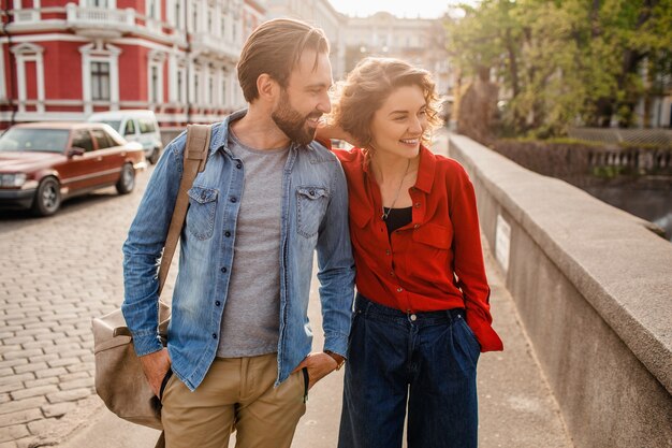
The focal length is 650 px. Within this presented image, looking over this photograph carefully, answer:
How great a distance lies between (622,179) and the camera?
2106cm

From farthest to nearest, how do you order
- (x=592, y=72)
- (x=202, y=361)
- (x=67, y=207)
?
(x=592, y=72), (x=67, y=207), (x=202, y=361)

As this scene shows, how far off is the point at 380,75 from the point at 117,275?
19.6 ft

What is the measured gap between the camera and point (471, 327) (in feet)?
8.00

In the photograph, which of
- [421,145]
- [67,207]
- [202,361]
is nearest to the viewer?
[202,361]

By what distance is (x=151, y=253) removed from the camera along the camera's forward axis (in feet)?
7.16

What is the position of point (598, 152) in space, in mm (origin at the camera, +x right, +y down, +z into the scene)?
(8699, -2384, 21609)

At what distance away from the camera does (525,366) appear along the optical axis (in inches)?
179

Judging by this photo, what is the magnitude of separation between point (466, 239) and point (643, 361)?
0.76 meters

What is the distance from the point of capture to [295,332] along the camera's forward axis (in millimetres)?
2207

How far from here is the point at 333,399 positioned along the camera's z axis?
4117 mm

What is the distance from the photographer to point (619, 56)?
2681 cm

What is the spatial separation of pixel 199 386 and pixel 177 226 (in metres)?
0.53

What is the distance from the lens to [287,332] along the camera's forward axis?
2.18 m

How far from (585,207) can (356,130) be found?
3.49 metres

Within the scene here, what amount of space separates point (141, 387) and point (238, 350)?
15.2 inches

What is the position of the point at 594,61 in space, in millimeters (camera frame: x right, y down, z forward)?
(9968, -6258, 25172)

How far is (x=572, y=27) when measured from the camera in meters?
26.0

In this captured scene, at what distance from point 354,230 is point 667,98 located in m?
56.3

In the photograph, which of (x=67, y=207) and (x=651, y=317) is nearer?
(x=651, y=317)

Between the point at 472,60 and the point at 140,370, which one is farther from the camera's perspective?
the point at 472,60

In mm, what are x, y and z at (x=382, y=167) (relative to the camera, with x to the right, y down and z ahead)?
(181, -220, 2525)

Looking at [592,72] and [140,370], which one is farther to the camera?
[592,72]
